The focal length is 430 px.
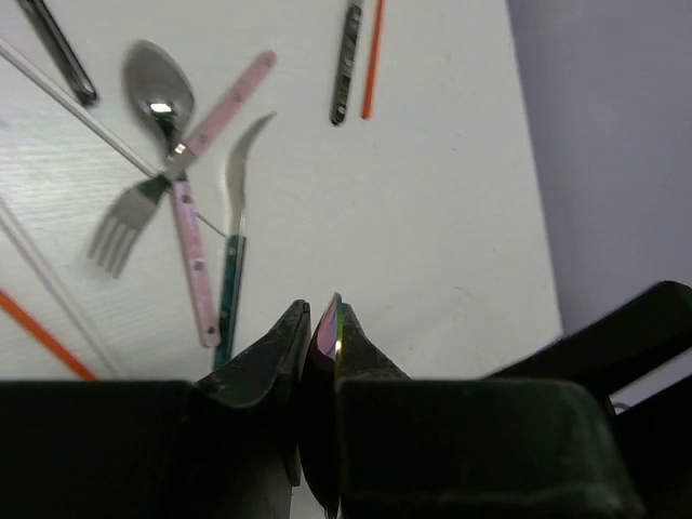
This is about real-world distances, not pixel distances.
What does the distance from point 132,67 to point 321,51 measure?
170 millimetres

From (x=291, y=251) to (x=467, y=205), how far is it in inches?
10.04

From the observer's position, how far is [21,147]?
239 millimetres

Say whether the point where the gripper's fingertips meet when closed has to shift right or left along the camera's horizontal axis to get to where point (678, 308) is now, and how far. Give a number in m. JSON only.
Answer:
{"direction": "right", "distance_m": 0.119}

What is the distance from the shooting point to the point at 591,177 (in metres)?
0.62

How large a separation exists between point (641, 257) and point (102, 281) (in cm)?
66.8

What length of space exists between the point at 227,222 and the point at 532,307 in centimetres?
46.5

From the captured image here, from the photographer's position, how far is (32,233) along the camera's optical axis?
0.24 metres

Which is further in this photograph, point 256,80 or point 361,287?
point 361,287

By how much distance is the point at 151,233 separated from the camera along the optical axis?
0.925ft

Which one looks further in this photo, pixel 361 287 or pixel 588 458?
pixel 361 287

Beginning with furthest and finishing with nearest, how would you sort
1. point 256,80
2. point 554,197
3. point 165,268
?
point 554,197, point 256,80, point 165,268

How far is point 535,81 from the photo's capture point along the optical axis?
0.64 metres

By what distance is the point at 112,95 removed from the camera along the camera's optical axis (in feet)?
0.88

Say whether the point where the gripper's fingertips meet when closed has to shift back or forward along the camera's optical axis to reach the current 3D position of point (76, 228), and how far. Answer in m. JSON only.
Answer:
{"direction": "forward", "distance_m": 0.105}

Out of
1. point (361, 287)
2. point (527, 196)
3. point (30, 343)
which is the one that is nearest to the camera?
point (30, 343)

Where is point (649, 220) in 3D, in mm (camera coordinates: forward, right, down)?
(578, 429, -60)

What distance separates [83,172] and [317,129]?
18.8 cm

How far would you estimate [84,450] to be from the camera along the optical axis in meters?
0.03

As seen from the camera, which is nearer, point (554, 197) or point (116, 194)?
point (116, 194)

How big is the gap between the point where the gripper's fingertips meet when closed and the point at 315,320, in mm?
216

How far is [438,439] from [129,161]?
0.29 metres

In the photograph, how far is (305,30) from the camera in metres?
0.37

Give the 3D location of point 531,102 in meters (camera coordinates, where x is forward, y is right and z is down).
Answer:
(0.647, 0.297, -0.248)

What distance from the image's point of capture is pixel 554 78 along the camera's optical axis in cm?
61.8

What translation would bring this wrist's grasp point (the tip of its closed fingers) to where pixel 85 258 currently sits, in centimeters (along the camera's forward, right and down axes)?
(10.8, -14.9, -2.0)

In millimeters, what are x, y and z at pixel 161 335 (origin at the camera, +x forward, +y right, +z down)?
(284, -118, 48)
